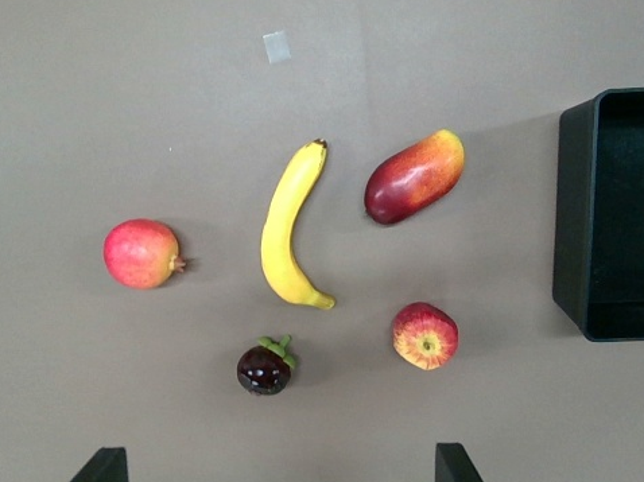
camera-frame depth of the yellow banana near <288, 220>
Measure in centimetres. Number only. 57.2
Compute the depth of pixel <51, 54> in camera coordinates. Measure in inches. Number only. 22.6
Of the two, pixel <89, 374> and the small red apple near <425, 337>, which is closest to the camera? small red apple near <425, 337>
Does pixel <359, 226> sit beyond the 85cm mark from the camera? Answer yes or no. No
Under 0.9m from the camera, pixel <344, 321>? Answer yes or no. Yes
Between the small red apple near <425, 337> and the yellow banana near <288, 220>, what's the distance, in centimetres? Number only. 19.3
